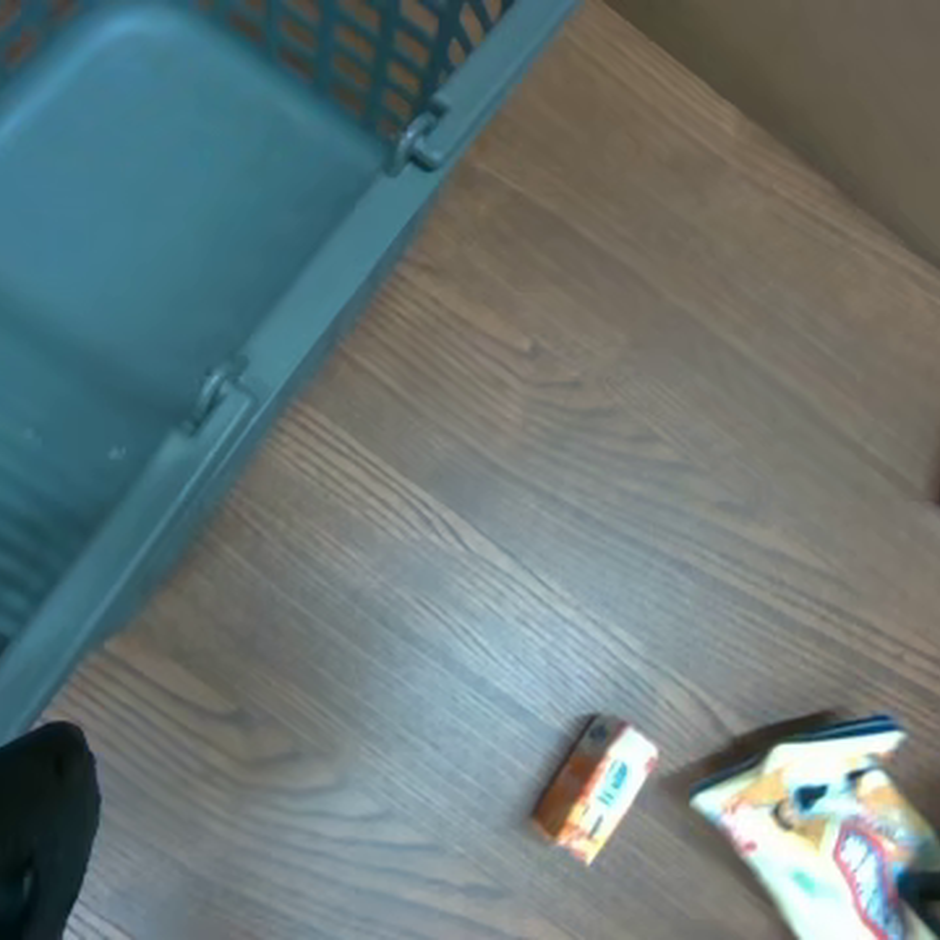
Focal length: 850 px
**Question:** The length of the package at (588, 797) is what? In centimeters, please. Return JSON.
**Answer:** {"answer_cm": 7.5}

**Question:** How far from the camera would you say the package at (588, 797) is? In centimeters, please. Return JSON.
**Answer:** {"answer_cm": 47.4}

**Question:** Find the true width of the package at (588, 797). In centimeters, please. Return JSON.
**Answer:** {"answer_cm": 4.3}

